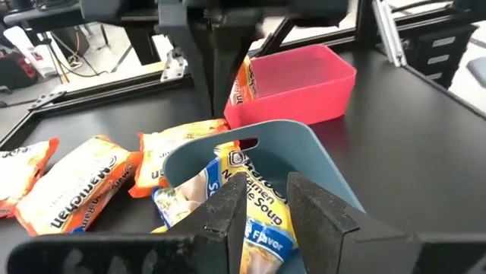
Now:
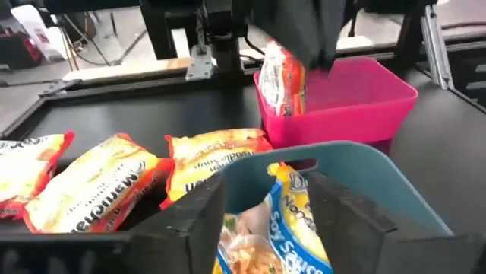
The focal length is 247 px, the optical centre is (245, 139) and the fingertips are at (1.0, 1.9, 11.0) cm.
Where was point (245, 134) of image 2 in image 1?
[208, 124]
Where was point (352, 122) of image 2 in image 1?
[299, 103]
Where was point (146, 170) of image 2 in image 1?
[118, 163]
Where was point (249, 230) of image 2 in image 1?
[186, 198]
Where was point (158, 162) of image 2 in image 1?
[128, 156]
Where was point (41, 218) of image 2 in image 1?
[30, 214]
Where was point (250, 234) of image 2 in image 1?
[187, 201]
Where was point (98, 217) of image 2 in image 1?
[76, 206]
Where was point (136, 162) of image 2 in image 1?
[109, 157]
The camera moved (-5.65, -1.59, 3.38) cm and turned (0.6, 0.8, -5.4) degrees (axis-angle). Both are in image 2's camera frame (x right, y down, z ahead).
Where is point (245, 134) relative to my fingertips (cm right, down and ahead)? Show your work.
Same point in image 1: (208, 124)
Lens distortion: small
Corrected for the turn = (208, 124) rotated by (-0.6, -0.8, 5.4) degrees = (206, 123)
Disparity in x = 206 - 245 = -39 px
Pixels from centre = 206 - 245 = -39 px
Depth = (focal length * move right - pixels from centre * move ahead) / disparity = (247 * (-5.65) - (-39) * 3.38) / (-39) = (-1395.55 - (-131.82)) / (-39) = -1263.73 / (-39) = 32.4 cm
Right of the camera = (x - centre x) * depth / focal length = (245 - 245) * 32.4 / 247 = 0.0 cm
Down from the camera = (y - centre y) * depth / focal length = (134 - 139) * 32.4 / 247 = -0.7 cm
From the fingertips = (right, down, depth) - fingertips = (0.0, -0.7, 32.4) - (1.0, 1.9, 11.0) = (-1.0, -2.6, 21.4) cm
Would the fingertips close on that exact spot? no
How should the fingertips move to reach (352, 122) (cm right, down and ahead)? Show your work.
Same point in image 1: (299, 103)
Lens distortion: small
Corrected for the turn = (299, 103) rotated by (-0.6, -0.8, 5.4) degrees = (298, 111)
Disparity in x = 298 - 352 = -54 px
Pixels from centre = 298 - 245 = 53 px
Depth = (focal length * move right - pixels from centre * move ahead) / disparity = (247 * (-5.65) - 53 * 3.38) / (-54) = (-1395.55 - 179.14) / (-54) = -1574.69 / (-54) = 29.2 cm
Right of the camera ≈ 12.9 cm
Down from the camera ≈ -2.0 cm
From the fingertips = (right, down, depth) - fingertips = (12.9, -2.0, 29.2) - (1.0, 1.9, 11.0) = (11.9, -3.9, 18.2) cm
Would the fingertips close on that exact spot? no
